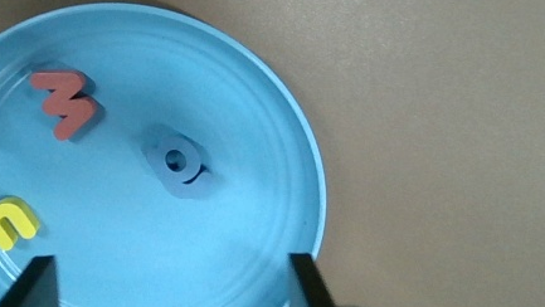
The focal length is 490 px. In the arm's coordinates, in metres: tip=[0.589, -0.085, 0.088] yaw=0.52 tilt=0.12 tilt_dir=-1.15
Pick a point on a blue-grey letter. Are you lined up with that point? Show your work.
Blue-grey letter: pixel (174, 162)
Going straight down, the gripper lands at: (184, 171)
Error right in the image ~ -0.005 m
Error up in the image ~ 0.004 m
Image right, in the arm's axes = (cos(yaw), sin(yaw)) = (cos(0.52), sin(0.52)) = (0.868, 0.497)
Image up, in the arm's axes = (-sin(yaw), cos(yaw)) = (-0.497, 0.868)
Move = error right * image right + error up * image up = -0.005 * (0.868, 0.497) + 0.004 * (-0.497, 0.868) = (-0.006, 0.001) m
Target = tip + move = (0.589, -0.085) + (-0.006, 0.001) = (0.583, -0.084) m
Length of the move = sqrt((-0.006)**2 + 0.001**2) = 0.006 m
Lined up (within 0.02 m)? 0.006 < 0.02, so yes
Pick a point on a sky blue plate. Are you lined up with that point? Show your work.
Sky blue plate: pixel (241, 102)
Going straight down, the gripper lands at: (184, 171)
Error right in the image ~ 0.028 m
Error up in the image ~ 0.036 m
Image right, in the arm's axes = (cos(yaw), sin(yaw)) = (cos(0.52), sin(0.52)) = (0.868, 0.497)
Image up, in the arm's axes = (-sin(yaw), cos(yaw)) = (-0.497, 0.868)
Move = error right * image right + error up * image up = 0.028 * (0.868, 0.497) + 0.036 * (-0.497, 0.868) = (0.006, 0.045) m
Target = tip + move = (0.589, -0.085) + (0.006, 0.045) = (0.595, -0.040) m
Length of the move = sqrt(0.006**2 + 0.045**2) = 0.045 m
Lined up (within 0.02 m)? 0.045 >= 0.02, so no
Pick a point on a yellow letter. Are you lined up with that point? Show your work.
Yellow letter: pixel (10, 223)
Going straight down, the gripper lands at: (184, 171)
Error right in the image ~ -0.092 m
Error up in the image ~ -0.029 m
Image right, in the arm's axes = (cos(yaw), sin(yaw)) = (cos(0.52), sin(0.52)) = (0.868, 0.497)
Image up, in the arm's axes = (-sin(yaw), cos(yaw)) = (-0.497, 0.868)
Move = error right * image right + error up * image up = -0.092 * (0.868, 0.497) + (-0.029) * (-0.497, 0.868) = (-0.065, -0.071) m
Target = tip + move = (0.589, -0.085) + (-0.065, -0.071) = (0.524, -0.156) m
Length of the move = sqrt((-0.065)**2 + (-0.071)**2) = 0.096 m
Lined up (within 0.02 m)? 0.096 >= 0.02, so no
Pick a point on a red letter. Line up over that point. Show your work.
Red letter: pixel (63, 105)
Going straight down, the gripper lands at: (184, 171)
Error right in the image ~ -0.057 m
Error up in the image ~ 0.035 m
Image right, in the arm's axes = (cos(yaw), sin(yaw)) = (cos(0.52), sin(0.52)) = (0.868, 0.497)
Image up, in the arm's axes = (-sin(yaw), cos(yaw)) = (-0.497, 0.868)
Move = error right * image right + error up * image up = -0.057 * (0.868, 0.497) + 0.035 * (-0.497, 0.868) = (-0.067, 0.002) m
Target = tip + move = (0.589, -0.085) + (-0.067, 0.002) = (0.522, -0.083) m
Length of the move = sqrt((-0.067)**2 + 0.002**2) = 0.067 m
Lined up before moving (within 0.02 m)? 0.067 >= 0.02, so no
